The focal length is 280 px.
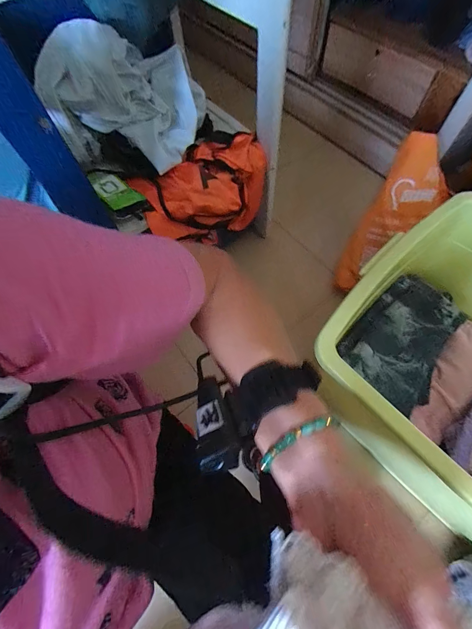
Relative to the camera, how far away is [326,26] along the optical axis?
2.899 ft

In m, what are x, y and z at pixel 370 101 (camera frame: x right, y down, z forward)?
(0.392, -0.620, 0.821)

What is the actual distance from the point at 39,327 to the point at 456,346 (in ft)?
2.283

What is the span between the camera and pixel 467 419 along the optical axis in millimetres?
533

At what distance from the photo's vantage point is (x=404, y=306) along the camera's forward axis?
1.920 ft

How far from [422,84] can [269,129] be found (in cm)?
56.0

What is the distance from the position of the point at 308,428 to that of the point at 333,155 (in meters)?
1.016

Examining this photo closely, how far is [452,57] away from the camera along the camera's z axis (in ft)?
2.524

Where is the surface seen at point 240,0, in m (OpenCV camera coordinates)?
(0.011, -0.746, 0.672)

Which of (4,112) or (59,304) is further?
(4,112)

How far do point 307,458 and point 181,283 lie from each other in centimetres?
15.1

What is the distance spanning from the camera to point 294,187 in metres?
1.049

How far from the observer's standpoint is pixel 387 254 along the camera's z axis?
1.462ft

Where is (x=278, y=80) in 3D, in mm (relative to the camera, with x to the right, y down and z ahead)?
(78, -433, 522)

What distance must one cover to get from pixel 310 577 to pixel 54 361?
6.70 inches

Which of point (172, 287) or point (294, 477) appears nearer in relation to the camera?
point (294, 477)

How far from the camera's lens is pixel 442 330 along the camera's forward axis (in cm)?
56.4

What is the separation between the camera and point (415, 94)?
32.48 inches

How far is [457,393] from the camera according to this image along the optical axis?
1.833 ft

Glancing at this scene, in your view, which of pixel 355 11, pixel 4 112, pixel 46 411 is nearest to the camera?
pixel 46 411

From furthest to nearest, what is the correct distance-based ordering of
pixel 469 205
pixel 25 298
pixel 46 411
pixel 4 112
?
pixel 469 205
pixel 4 112
pixel 46 411
pixel 25 298

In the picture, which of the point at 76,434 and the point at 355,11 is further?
the point at 355,11

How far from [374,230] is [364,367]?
0.342 meters
